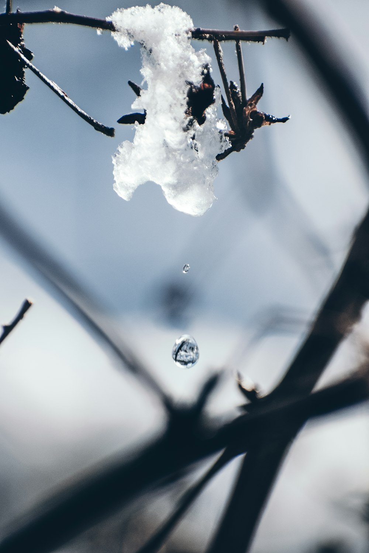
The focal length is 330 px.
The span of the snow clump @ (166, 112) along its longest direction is 2.7 cm.
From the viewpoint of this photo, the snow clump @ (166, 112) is 4.3 cm away.
